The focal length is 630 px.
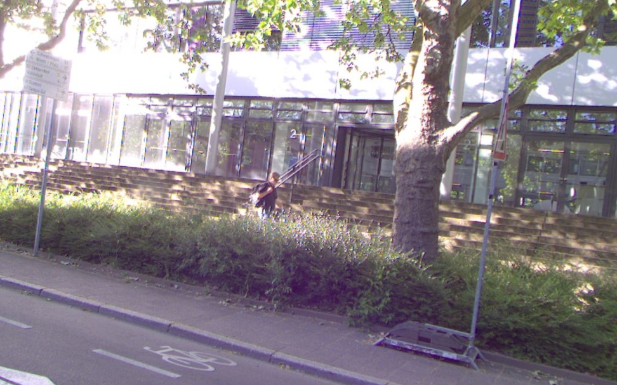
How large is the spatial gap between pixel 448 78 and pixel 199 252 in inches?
173

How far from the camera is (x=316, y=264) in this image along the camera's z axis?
8868 mm

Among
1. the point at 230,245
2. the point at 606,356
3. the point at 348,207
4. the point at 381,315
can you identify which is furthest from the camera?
the point at 348,207

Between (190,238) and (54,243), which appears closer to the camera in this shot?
(190,238)

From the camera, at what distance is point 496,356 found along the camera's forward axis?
771 centimetres

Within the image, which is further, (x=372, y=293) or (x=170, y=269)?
(x=170, y=269)

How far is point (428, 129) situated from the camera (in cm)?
897

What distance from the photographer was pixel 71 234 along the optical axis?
1082 cm

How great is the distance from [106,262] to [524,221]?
9903mm

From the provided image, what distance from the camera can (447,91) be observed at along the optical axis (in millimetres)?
9028

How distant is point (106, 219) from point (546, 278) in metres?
7.60

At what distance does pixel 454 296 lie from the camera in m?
8.13

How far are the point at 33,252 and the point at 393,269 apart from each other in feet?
21.9

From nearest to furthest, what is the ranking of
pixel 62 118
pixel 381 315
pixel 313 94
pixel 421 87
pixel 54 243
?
pixel 381 315
pixel 421 87
pixel 54 243
pixel 313 94
pixel 62 118

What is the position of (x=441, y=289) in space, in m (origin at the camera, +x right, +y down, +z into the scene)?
(1.64, 1.18, 8.17)

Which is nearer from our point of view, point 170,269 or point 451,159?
point 451,159

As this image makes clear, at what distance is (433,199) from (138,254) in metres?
4.75

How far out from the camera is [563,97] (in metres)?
19.9

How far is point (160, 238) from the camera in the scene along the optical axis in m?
10.3

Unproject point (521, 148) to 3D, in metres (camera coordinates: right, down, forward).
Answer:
(9.01, -1.78, 28.47)

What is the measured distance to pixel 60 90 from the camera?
426 inches

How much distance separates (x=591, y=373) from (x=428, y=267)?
2.24 meters

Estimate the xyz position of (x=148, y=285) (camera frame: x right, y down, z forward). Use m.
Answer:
(-2.49, 1.41, 9.51)
